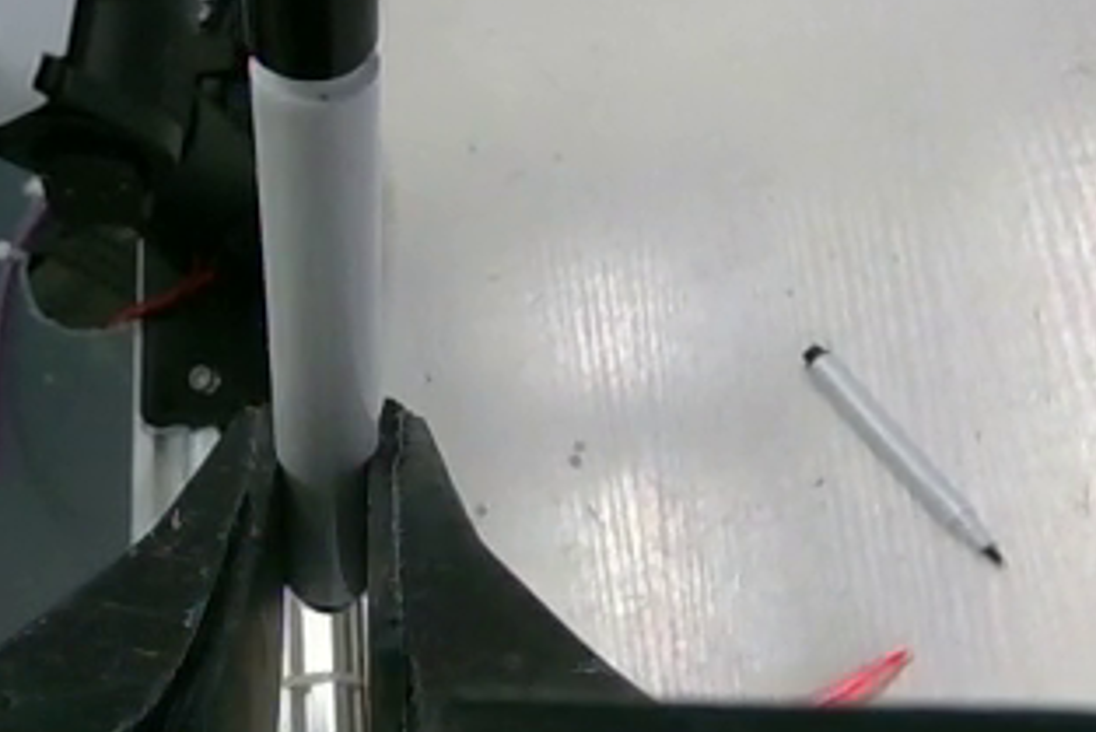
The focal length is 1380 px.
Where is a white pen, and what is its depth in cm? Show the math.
Pixel: (831, 376)
Edges: (806, 351), (1002, 566)
Apparent size = √((1002 − 806)² + (566 − 351)²) = 291 px
Real size ≈ 9.0 cm
Depth = focal length × real size ÷ apparent size = 1380 × 9.0 ÷ 291 = 42.7 cm
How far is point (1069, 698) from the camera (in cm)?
39.7
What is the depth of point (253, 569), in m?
0.104
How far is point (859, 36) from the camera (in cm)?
49.8
